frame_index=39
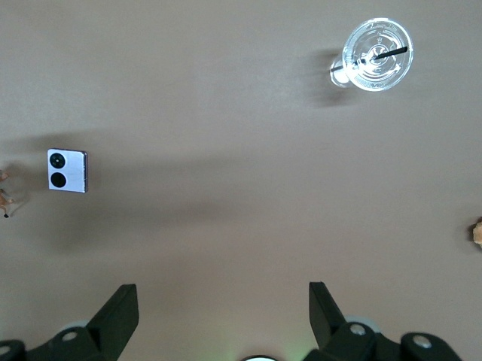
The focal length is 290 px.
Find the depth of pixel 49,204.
~61.5 cm.
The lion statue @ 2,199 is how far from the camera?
~60.4 cm.
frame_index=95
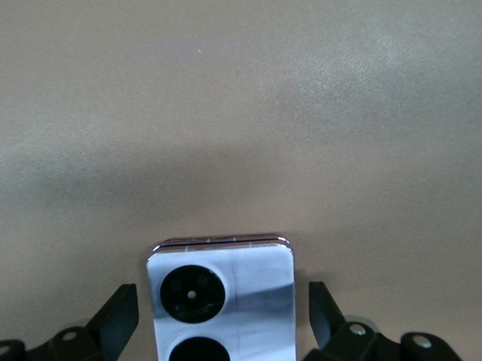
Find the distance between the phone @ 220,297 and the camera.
~14.1 cm.
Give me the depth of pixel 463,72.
~14.3 cm.
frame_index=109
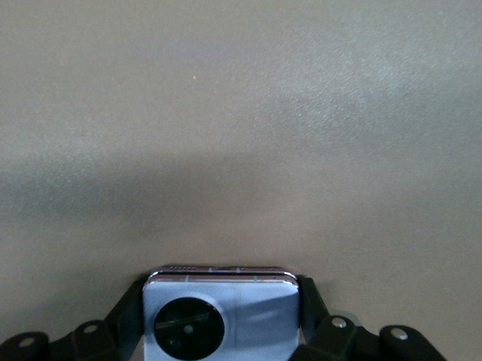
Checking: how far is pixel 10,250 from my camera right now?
~13.8 cm.
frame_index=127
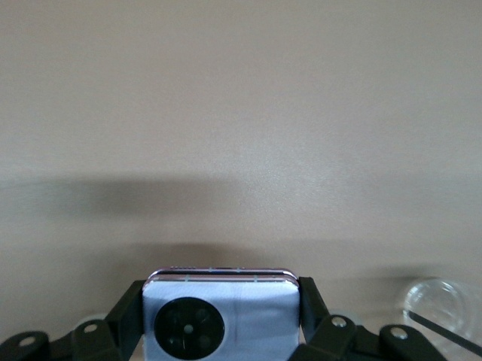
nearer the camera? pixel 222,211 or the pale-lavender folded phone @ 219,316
The pale-lavender folded phone @ 219,316.
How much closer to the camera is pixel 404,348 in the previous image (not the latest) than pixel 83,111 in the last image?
13.7 cm.
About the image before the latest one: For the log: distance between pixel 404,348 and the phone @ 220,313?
~7.2 cm.
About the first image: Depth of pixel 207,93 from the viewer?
~55.6 cm.
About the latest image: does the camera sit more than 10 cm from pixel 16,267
Yes.
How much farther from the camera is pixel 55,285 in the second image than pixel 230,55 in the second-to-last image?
2.5 cm.
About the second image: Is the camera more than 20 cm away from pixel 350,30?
No.
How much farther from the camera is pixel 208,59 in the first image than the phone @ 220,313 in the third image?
41.3 cm.
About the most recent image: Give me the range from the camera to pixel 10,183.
~22.1 cm.
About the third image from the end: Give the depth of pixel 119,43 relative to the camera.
~13.6 cm.
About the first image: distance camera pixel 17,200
~61.5 cm.
